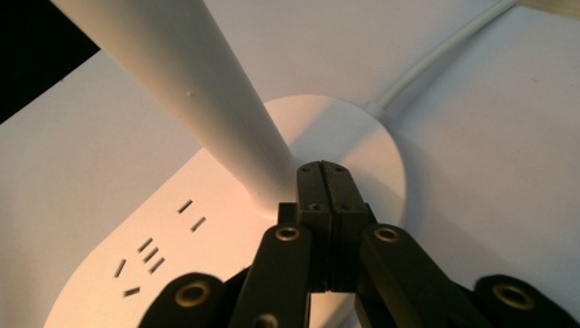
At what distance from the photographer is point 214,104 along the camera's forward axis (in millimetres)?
71

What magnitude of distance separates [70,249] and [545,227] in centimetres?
25.2

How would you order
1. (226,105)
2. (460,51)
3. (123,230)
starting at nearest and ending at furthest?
(226,105), (123,230), (460,51)

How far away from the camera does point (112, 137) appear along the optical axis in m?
0.23

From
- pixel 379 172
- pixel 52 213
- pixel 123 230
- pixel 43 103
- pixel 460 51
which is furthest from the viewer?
pixel 43 103

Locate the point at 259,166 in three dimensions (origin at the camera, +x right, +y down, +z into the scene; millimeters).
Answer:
(-10, 1, 96)

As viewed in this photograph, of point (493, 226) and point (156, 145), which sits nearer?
point (493, 226)

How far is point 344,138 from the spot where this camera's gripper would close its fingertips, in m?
0.03

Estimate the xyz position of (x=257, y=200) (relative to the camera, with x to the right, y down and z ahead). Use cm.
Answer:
(-1.1, 1.3, 10.4)

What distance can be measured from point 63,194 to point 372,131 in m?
0.22

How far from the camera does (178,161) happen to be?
19.5 centimetres

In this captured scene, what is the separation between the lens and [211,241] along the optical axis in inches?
4.88

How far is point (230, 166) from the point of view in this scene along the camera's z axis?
3.75 inches

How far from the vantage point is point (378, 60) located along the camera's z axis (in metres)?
0.19

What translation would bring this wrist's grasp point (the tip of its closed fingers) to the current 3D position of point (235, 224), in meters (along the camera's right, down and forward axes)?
(-0.031, 0.019, 0.012)

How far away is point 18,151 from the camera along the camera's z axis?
0.864 ft

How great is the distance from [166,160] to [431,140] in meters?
0.16

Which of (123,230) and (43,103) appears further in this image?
(43,103)

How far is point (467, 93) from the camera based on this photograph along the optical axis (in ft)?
0.51

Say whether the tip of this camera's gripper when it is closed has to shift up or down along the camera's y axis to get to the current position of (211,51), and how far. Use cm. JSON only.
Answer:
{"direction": "up", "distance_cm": 3.1}

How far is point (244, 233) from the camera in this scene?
12.1 cm

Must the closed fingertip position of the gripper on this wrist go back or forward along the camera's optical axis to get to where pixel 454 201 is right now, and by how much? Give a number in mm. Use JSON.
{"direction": "forward", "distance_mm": 19}

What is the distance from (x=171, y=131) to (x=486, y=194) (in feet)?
0.63

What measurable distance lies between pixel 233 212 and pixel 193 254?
2.4 centimetres

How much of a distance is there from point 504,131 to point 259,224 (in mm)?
122

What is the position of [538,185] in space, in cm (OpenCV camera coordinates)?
(10.5, 0.9, 12.4)
